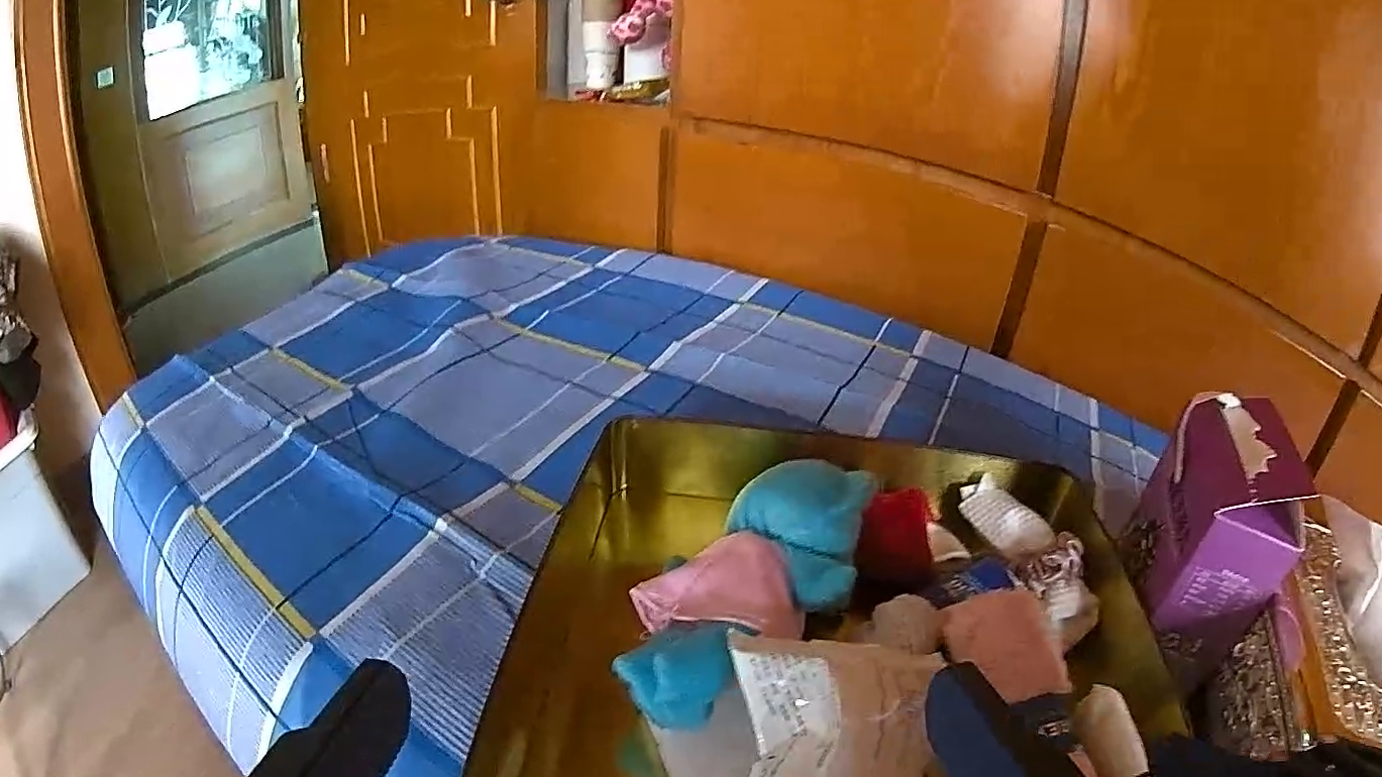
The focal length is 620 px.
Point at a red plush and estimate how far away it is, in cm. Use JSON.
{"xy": [892, 544], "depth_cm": 29.2}
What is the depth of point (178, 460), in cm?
37.4
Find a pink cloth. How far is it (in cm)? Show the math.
Pixel: (735, 580)
Edge pixels: (649, 579), (790, 586)
Span in pixels = √((790 − 649)² + (586 − 579)²) = 141 px
Real span ≈ 5.9 cm
Depth = focal length × real span / span in pixels = 620 × 5.9 / 141 = 25.9 cm
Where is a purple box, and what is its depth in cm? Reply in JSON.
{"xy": [1184, 531], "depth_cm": 21.5}
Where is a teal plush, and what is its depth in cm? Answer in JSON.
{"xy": [809, 508], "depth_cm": 26.0}
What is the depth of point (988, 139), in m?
0.436
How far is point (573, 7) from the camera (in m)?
0.984
